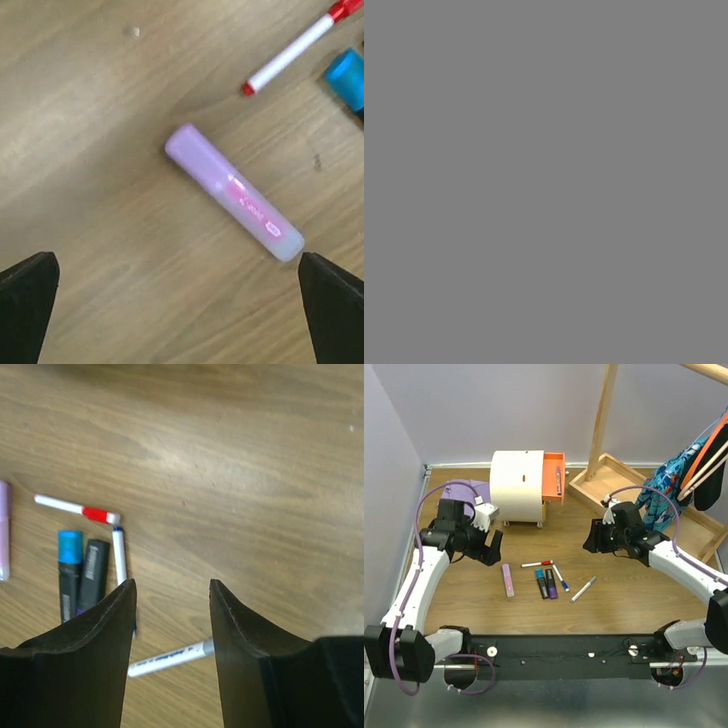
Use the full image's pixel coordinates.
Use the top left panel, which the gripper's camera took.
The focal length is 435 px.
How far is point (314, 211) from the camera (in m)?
0.31
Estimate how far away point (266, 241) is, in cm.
29.7
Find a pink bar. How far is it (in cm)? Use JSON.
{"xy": [233, 194], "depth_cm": 28.2}
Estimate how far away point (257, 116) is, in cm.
29.1
